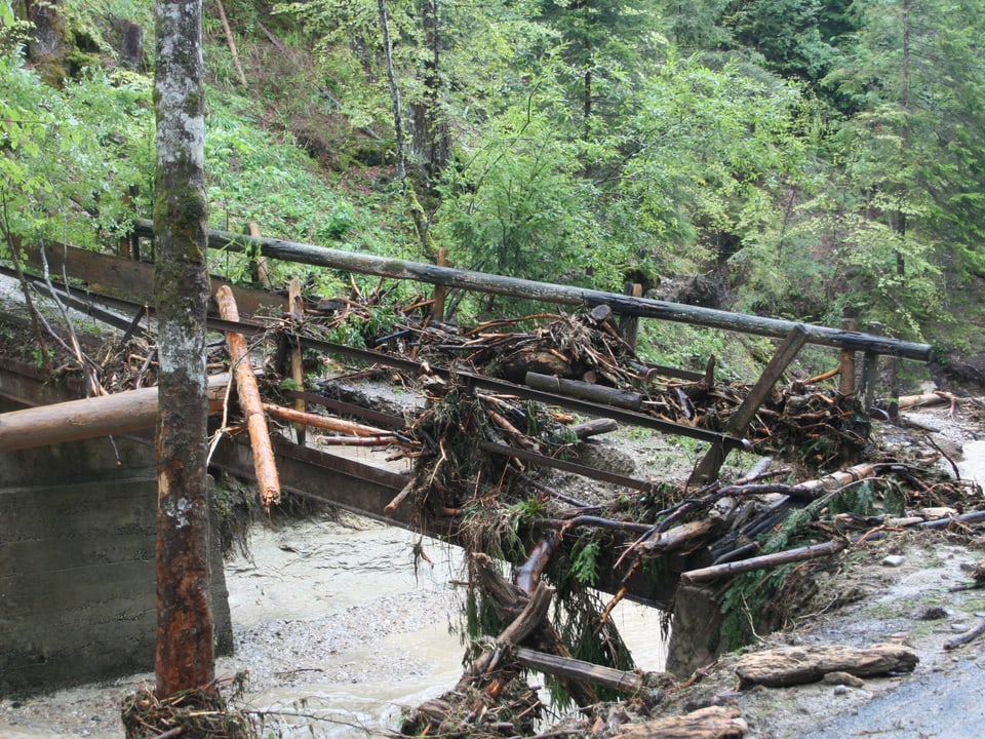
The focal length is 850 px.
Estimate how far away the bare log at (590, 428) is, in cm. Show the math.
Opposite edges: (573, 433), (616, 422)
True size ≈ 32.1 cm
Apparent size = sqrt((616 - 573)^2 + (433 - 422)^2) = 44 px
Distance from the camera = focal length * true size / apparent size = 850 * 32.1 / 44 = 620.1 cm
